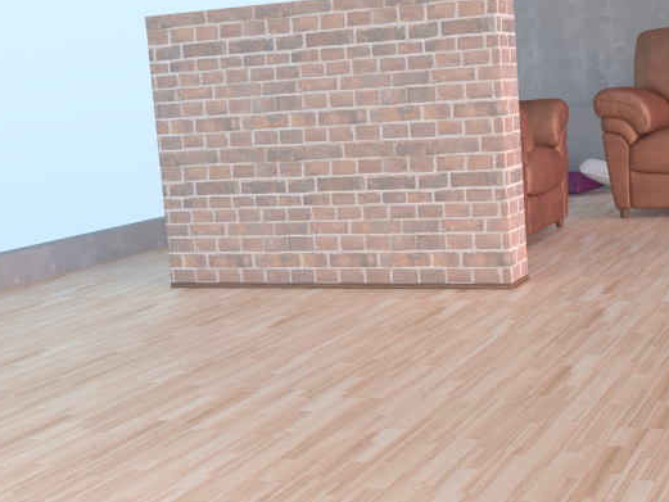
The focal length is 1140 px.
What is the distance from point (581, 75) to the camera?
7.37m

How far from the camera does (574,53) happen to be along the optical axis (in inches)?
290

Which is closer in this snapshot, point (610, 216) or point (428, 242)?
point (428, 242)

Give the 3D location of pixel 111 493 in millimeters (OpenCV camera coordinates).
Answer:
(-419, 457, 2173)

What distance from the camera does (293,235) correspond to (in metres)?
4.31

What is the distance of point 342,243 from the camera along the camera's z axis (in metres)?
4.22

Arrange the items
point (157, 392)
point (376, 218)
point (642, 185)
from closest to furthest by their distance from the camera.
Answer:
point (157, 392) < point (376, 218) < point (642, 185)

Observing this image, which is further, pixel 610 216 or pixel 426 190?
pixel 610 216

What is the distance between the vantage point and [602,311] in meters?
3.46

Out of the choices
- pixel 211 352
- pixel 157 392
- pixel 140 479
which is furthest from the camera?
pixel 211 352

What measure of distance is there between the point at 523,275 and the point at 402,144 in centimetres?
64

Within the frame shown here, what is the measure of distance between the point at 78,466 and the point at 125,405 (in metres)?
0.46

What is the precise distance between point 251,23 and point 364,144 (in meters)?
0.63

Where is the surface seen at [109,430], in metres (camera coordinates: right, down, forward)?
(-0.50, 0.41, 2.60)

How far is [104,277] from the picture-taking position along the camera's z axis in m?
4.99

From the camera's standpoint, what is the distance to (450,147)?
3.97 m

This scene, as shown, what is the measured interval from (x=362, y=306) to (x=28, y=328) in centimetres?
114

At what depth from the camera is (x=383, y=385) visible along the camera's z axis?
2.79 meters

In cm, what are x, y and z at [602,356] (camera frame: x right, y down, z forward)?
(69, 27, 290)

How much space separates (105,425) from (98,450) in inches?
7.5

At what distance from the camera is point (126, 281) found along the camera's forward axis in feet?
15.8

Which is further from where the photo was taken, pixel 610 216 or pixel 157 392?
pixel 610 216

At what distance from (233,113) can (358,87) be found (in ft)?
1.74
